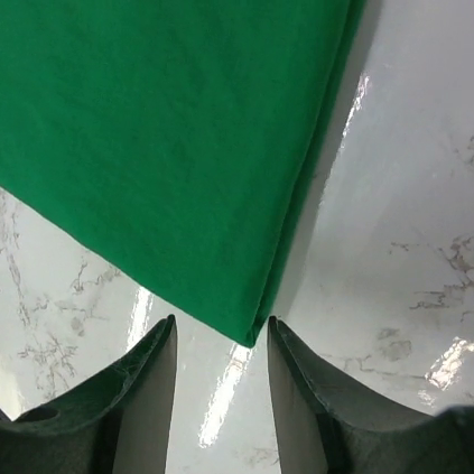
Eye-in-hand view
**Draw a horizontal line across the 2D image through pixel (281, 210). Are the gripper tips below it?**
Yes.

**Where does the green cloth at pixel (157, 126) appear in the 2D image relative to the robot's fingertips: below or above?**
Above.

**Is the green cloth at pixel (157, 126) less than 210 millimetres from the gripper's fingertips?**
Yes.

